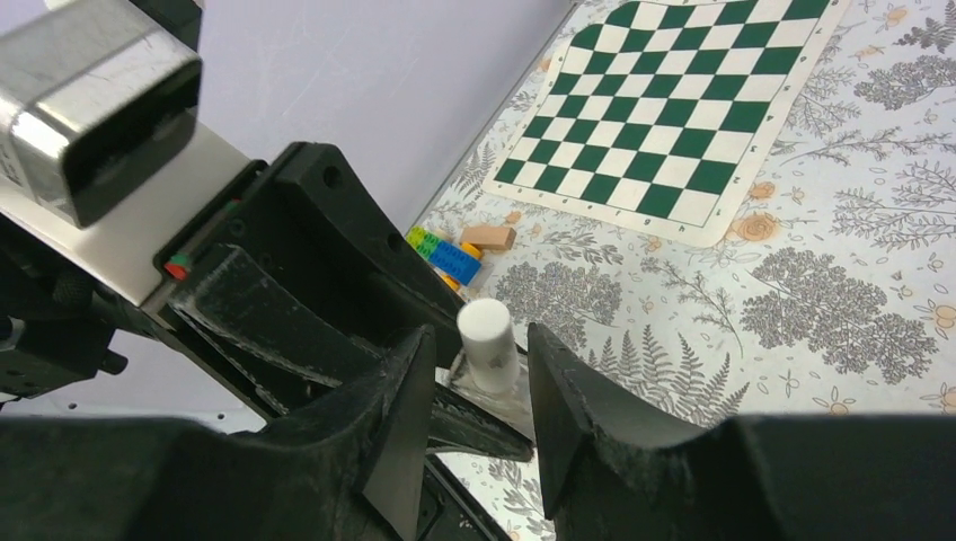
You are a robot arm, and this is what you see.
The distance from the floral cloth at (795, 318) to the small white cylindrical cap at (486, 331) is 341 mm.
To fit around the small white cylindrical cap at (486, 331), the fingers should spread 14 mm.
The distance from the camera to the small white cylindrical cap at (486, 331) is 137 mm.
